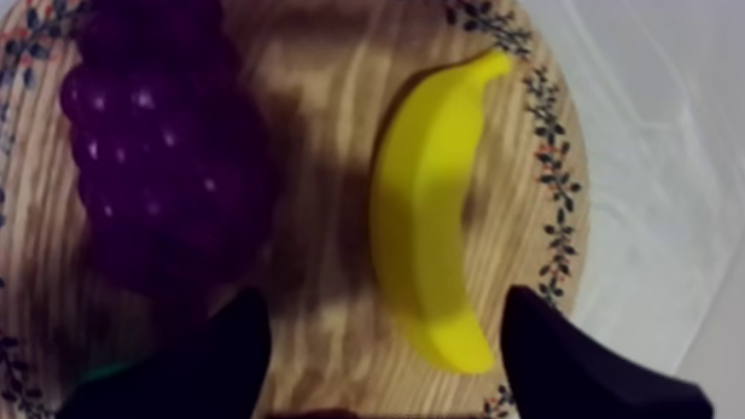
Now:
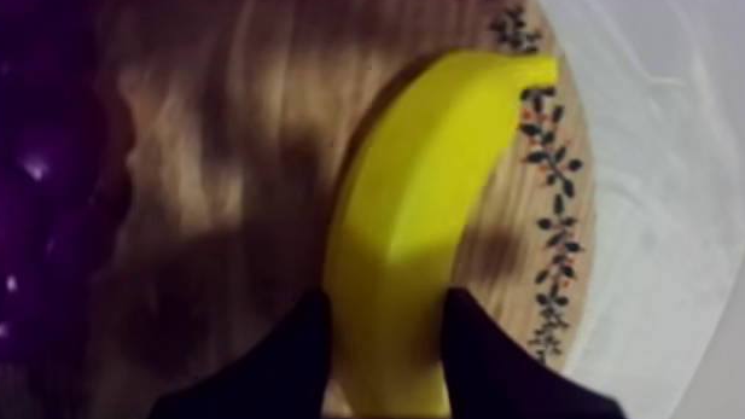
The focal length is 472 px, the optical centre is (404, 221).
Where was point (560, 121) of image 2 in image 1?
[567, 153]
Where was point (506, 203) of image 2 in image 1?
[522, 210]
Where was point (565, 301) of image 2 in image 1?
[561, 292]
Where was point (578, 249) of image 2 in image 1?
[574, 252]
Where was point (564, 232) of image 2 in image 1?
[563, 238]
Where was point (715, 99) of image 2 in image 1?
[700, 143]
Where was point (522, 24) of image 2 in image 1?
[545, 80]
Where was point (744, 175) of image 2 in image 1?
[724, 210]
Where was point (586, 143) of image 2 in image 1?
[585, 171]
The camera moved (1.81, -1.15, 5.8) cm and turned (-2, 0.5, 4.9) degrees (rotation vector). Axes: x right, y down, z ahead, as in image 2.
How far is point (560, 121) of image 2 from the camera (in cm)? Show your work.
Match in image 1: (567, 153)
Lens distortion: too large to triangulate
Depth by eye ≈ 16.6 cm
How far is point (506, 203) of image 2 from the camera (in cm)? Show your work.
Match in image 1: (522, 210)
Lens distortion: small
With the camera's turn undone = (522, 210) rotated by (2, -0.5, -4.9) degrees = (516, 184)
Disparity in y = 184 − 203 = -19 px
Pixels from centre = 184 − 221 = -37 px
Depth = (focal length × move down − pixels from centre × move ahead) ÷ disparity = (472 × (-1.15) − (-37) × 5.8) ÷ (-19) = (-542.8 − (-214.6)) ÷ (-19) = -328.2 ÷ (-19) = 17.3 cm
